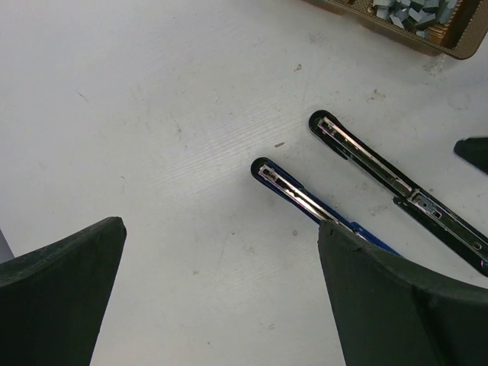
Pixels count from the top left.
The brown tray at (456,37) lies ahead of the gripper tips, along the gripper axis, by 24.6 cm.
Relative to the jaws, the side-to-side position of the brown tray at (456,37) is 22.9 cm to the right.
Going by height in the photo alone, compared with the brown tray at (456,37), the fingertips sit lower.
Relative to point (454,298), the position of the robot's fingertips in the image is higher.
